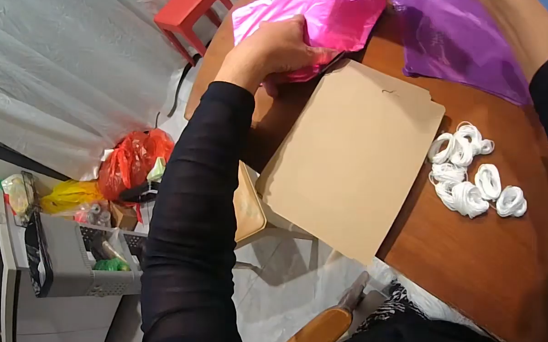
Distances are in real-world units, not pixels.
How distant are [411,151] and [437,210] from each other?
0.220ft

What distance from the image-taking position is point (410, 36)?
30.2 cm

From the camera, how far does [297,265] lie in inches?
42.98

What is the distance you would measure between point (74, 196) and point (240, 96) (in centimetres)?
147.1

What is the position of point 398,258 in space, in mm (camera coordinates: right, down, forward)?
(122, 87, 248)

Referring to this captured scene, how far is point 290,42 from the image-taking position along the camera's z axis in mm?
277

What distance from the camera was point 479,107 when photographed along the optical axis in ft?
0.828

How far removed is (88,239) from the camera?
39.94 inches

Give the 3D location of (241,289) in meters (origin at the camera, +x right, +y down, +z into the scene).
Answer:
(-0.154, 0.519, 1.154)

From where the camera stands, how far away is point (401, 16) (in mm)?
314

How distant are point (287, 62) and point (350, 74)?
0.245 ft

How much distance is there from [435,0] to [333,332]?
53.6 centimetres

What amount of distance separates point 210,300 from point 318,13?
1.308ft

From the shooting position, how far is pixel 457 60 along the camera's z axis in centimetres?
27.1

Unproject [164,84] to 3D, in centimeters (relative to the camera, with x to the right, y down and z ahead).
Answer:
(-66.1, -51.4, 152.2)

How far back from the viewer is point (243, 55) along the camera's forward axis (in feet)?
0.835

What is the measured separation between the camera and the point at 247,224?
683 millimetres
